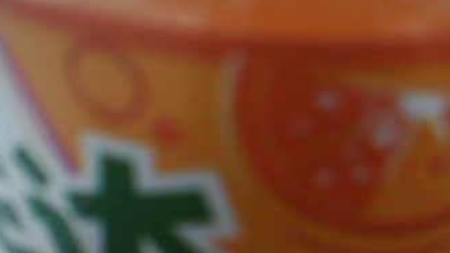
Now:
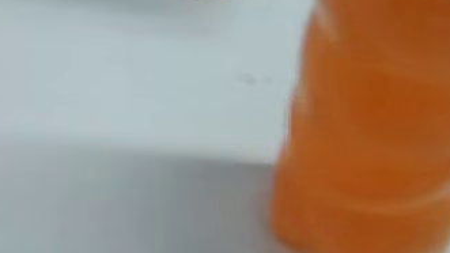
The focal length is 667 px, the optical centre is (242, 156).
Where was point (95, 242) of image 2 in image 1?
out of view
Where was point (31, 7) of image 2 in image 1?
out of view
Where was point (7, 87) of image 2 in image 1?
out of view
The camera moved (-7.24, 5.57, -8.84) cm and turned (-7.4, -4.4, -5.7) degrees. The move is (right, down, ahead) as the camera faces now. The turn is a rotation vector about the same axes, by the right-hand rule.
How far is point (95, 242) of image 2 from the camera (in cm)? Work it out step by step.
Match in image 1: out of view, so can't triangulate
Depth ≈ 22.1 cm
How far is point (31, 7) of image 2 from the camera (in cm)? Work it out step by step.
Match in image 1: out of view, so can't triangulate
Depth ≈ 31.5 cm
